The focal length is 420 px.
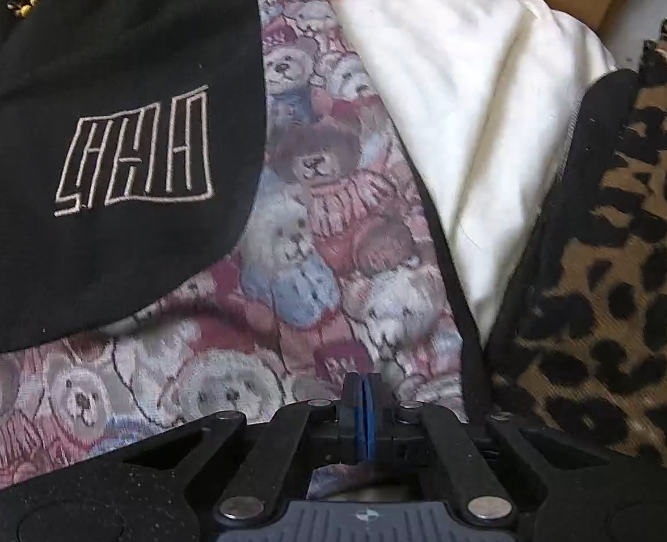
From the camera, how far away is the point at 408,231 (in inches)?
6.60

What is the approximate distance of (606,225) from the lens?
110mm

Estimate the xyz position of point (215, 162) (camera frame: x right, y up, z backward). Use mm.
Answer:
(-55, 50, -187)

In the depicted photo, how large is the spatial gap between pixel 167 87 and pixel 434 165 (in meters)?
0.152

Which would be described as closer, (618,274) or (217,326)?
(618,274)

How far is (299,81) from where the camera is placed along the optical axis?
202 mm

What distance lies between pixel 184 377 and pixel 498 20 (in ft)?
0.828

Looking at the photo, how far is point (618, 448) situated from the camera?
0.106 m

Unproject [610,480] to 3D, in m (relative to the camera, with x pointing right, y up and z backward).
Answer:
(0.045, -0.034, -0.052)

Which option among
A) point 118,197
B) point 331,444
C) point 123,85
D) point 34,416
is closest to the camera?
point 331,444

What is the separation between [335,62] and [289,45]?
32mm

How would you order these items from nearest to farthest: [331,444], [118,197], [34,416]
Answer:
1. [331,444]
2. [34,416]
3. [118,197]

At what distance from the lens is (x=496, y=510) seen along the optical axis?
51 millimetres

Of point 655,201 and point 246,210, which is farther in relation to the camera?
point 246,210

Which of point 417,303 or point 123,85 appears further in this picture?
point 123,85

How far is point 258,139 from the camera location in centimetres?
19.1

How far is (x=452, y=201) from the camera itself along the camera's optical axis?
17.2 centimetres

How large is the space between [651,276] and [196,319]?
0.159 meters

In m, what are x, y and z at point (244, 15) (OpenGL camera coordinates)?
(-0.059, 0.159, -0.226)

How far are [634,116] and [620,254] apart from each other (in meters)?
0.061

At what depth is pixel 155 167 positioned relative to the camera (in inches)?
7.39

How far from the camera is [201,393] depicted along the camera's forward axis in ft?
0.482

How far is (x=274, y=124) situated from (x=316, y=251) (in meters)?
0.070
